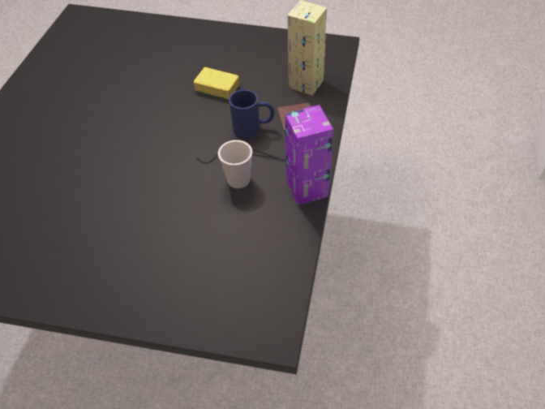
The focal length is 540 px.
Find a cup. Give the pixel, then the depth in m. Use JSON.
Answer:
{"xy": [236, 155], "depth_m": 1.186}

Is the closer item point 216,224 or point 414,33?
point 216,224

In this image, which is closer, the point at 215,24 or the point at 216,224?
the point at 216,224

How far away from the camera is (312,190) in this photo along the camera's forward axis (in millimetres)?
1134

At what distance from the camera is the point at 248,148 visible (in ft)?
3.78

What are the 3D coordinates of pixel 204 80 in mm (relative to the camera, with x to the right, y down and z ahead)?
(-169, -309, 1366)

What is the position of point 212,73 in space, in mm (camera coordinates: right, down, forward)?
(-152, -332, 1383)

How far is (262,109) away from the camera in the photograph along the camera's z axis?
53.07 inches

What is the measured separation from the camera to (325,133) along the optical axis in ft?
3.32

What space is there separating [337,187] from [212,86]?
0.89 m

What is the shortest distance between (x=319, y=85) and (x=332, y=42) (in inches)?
7.64

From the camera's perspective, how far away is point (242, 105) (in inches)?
50.62

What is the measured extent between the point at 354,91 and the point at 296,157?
1515mm

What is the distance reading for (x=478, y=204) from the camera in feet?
6.68

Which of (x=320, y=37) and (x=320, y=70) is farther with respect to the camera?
(x=320, y=70)

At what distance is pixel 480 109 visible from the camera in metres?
2.36

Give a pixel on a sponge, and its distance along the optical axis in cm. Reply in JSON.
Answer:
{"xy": [216, 83], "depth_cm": 135.7}

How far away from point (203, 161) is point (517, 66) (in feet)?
6.38

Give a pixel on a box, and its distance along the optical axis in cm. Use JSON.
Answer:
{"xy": [308, 153], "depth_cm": 104.1}

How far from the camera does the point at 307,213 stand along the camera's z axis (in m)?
1.14
